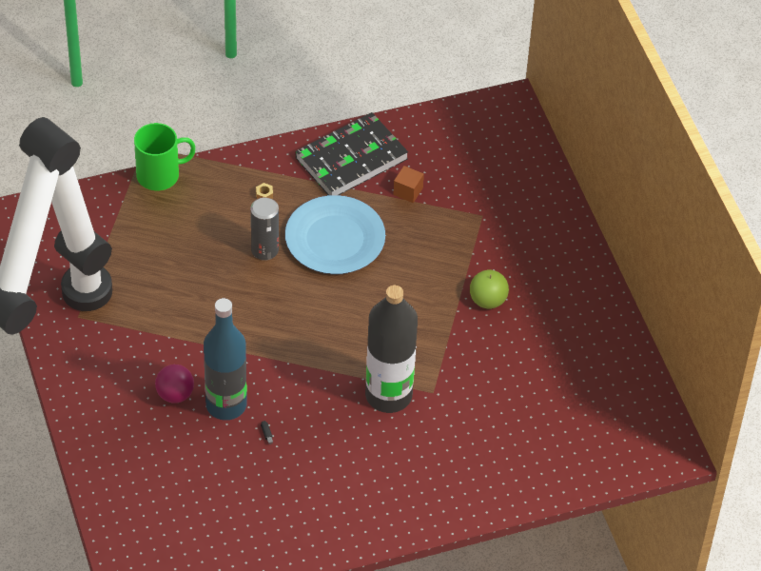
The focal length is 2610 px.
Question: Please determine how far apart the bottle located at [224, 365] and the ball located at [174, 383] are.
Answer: It's about 0.15 metres.

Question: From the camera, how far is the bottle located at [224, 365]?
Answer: Roughly 4.68 metres.

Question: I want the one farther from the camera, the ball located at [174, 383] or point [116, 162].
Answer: Point [116, 162], by depth.

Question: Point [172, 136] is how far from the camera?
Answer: Roughly 5.11 metres.

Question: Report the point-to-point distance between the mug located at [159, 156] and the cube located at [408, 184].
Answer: roughly 0.49 metres

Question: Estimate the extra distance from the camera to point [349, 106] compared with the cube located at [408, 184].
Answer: My estimate is 1.13 metres.

